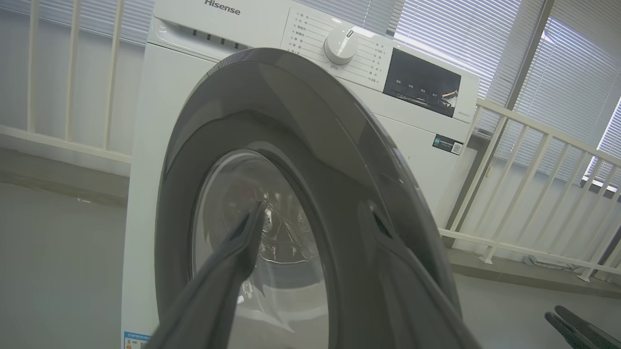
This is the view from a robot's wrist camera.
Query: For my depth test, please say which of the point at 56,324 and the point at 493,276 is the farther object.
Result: the point at 493,276
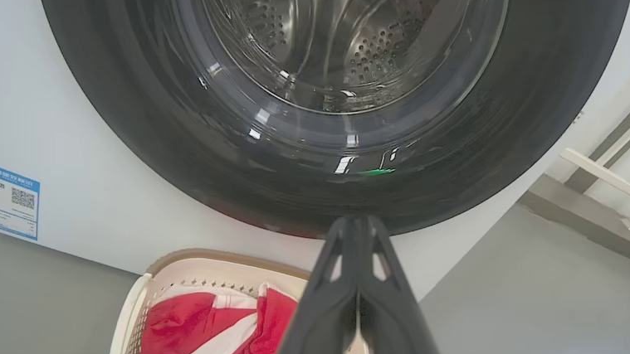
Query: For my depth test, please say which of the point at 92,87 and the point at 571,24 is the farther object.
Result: the point at 92,87
